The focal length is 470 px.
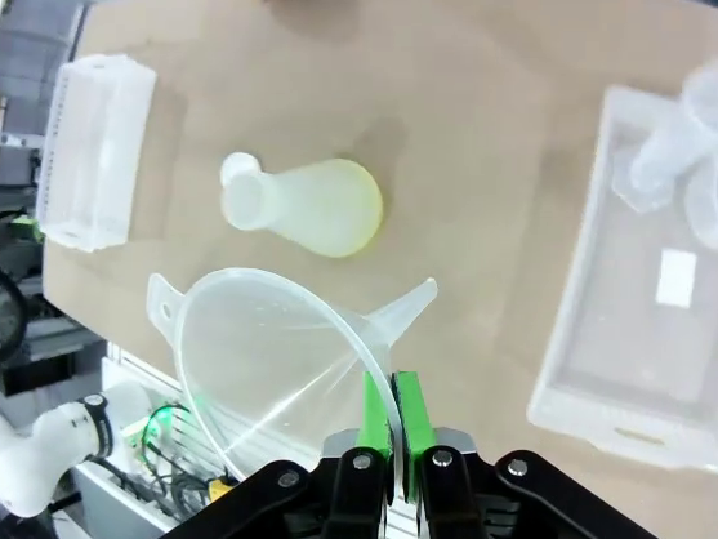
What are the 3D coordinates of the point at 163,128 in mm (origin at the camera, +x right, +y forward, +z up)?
(-286, 623, 207)

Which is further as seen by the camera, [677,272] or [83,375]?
[83,375]

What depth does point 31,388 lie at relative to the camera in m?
1.94

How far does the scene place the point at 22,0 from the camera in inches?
99.63

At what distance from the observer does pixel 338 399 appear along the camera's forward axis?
17.9 centimetres

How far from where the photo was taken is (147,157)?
639 mm

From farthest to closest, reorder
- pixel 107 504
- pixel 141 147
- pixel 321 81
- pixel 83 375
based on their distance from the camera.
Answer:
pixel 83 375 → pixel 107 504 → pixel 141 147 → pixel 321 81

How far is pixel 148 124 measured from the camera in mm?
636

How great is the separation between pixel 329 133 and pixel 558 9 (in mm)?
284

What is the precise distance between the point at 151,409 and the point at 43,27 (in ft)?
9.78

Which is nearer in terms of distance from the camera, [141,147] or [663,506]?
[663,506]

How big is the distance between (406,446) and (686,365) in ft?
1.26

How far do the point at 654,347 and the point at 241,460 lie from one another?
380mm

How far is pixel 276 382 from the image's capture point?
0.18 metres

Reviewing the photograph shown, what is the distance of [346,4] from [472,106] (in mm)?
203

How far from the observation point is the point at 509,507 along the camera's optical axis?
96mm

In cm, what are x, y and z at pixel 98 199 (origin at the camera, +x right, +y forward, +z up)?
(-37.1, 59.2, 10.3)

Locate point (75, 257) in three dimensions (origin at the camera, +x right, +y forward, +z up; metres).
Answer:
(-0.511, 0.737, 0.026)

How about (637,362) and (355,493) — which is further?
(637,362)

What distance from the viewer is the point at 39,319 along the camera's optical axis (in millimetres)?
1751

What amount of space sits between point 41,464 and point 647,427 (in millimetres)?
829

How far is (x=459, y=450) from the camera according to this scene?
113 millimetres

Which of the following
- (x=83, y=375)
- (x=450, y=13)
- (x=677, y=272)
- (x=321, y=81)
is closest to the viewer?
(x=677, y=272)
